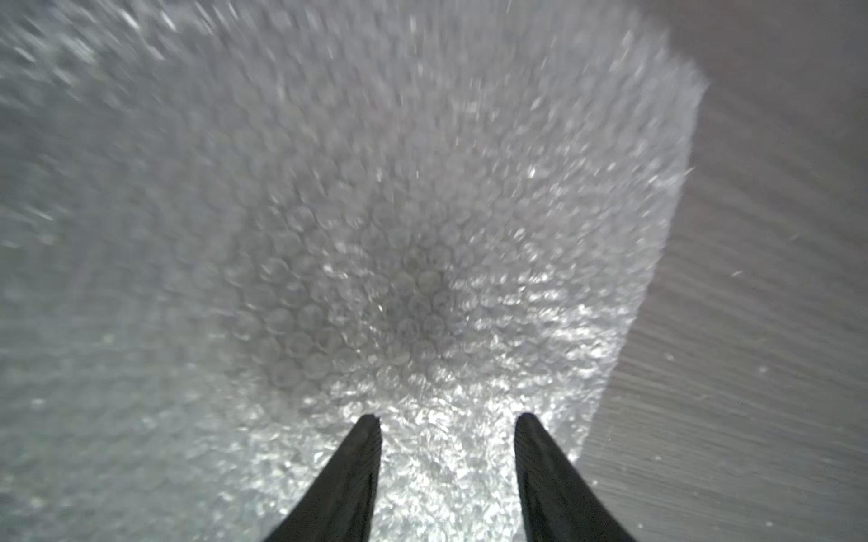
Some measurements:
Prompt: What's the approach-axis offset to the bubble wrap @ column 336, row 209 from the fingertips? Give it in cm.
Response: About 5.0 cm along the axis.

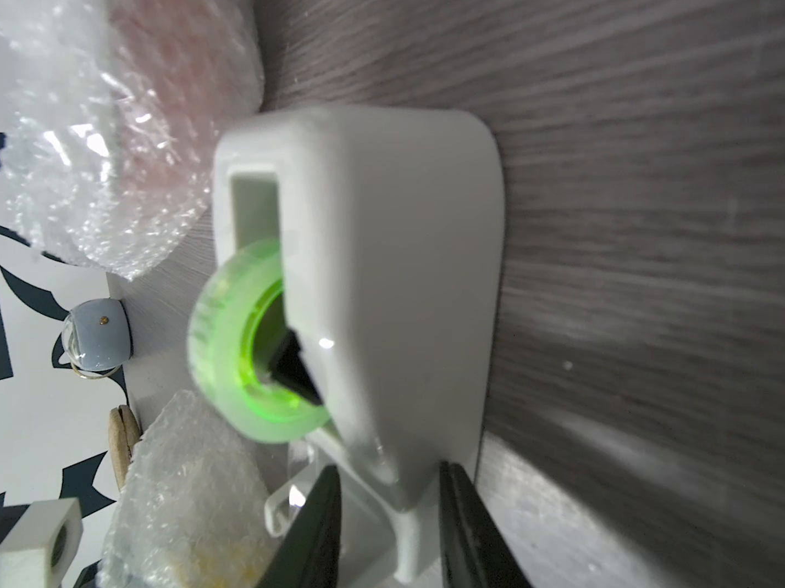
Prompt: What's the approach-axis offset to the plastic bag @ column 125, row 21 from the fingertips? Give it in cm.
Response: About 5.2 cm along the axis.

